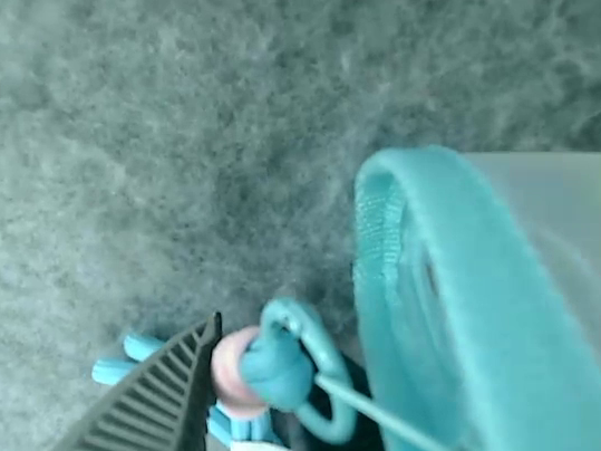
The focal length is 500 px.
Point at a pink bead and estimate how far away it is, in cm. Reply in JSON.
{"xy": [240, 401], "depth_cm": 12.7}
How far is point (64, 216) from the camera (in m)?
0.12
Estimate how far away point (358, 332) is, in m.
0.12
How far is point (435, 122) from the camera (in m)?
0.11
